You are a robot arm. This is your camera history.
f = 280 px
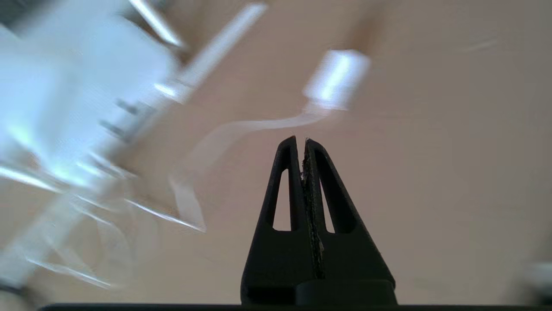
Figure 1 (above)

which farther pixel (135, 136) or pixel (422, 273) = pixel (135, 136)
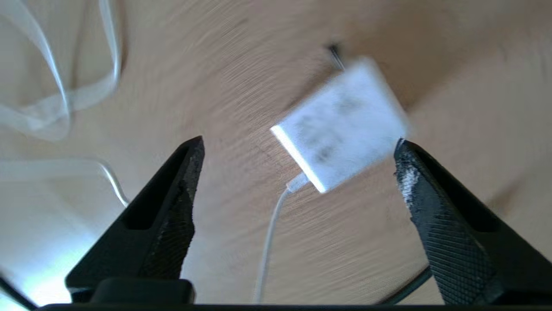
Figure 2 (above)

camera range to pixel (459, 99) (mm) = 158
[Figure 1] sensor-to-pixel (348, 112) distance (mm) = 364
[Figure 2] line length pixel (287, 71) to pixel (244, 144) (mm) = 52
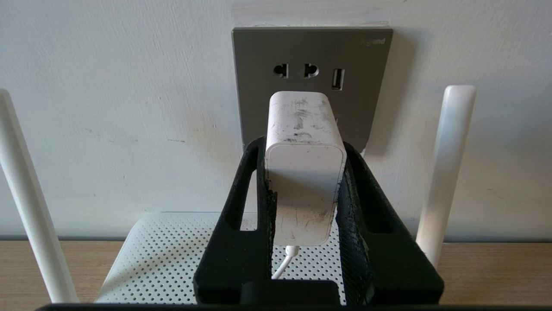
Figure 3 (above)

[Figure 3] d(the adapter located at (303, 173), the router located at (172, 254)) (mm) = 175
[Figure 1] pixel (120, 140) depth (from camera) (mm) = 360
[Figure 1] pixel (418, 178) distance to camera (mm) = 326
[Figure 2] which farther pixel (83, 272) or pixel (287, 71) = pixel (287, 71)
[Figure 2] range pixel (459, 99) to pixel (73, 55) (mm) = 233
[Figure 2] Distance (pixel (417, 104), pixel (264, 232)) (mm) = 127
